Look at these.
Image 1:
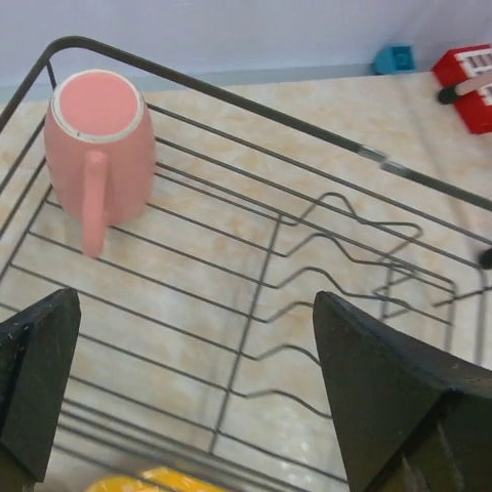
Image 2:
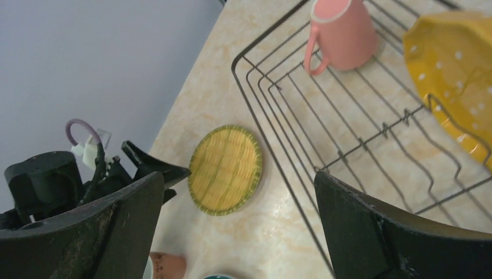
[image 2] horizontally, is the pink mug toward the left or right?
Right

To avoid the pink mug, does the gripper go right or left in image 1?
Right

